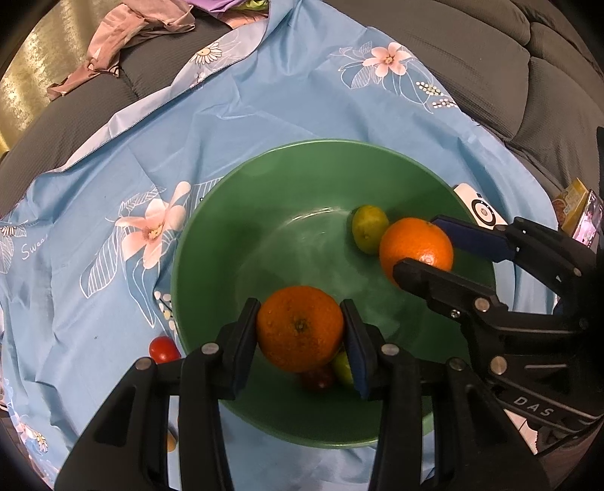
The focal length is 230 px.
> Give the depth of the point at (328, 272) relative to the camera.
198mm
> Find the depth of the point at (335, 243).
208mm
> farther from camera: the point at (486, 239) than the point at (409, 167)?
nope
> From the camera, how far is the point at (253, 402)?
102mm
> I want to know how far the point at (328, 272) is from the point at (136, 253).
186mm
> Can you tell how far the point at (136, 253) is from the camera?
183mm
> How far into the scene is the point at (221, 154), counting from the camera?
280mm
